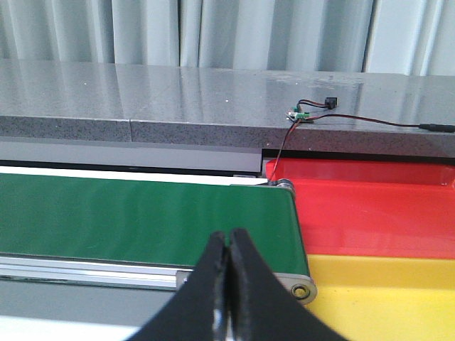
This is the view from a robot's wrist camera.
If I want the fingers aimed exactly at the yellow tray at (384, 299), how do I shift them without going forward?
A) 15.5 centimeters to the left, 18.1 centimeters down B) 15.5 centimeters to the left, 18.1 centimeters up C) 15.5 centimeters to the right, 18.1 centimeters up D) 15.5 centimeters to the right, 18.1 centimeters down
D
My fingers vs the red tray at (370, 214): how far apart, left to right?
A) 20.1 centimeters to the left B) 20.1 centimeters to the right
B
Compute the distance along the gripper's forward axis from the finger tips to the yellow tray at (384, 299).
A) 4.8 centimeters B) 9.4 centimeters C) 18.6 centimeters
C
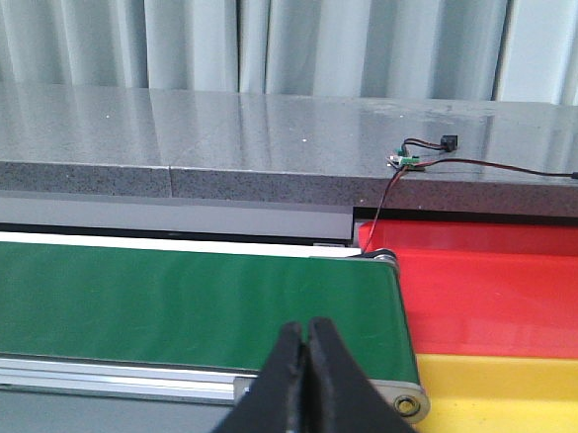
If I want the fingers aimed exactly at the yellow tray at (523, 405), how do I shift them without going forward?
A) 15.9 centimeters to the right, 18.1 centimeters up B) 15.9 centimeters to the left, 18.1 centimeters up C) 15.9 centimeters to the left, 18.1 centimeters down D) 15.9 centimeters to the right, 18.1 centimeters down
D
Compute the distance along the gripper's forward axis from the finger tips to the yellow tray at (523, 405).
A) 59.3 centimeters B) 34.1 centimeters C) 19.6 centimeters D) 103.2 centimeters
C
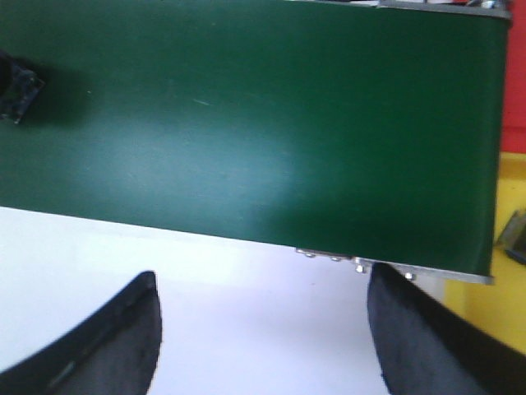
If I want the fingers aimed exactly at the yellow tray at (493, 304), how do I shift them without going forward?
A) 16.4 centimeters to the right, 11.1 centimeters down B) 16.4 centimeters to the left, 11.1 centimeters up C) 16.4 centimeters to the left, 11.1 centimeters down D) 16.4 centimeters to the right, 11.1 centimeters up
A
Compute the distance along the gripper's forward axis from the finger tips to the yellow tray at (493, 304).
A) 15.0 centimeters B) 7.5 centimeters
A
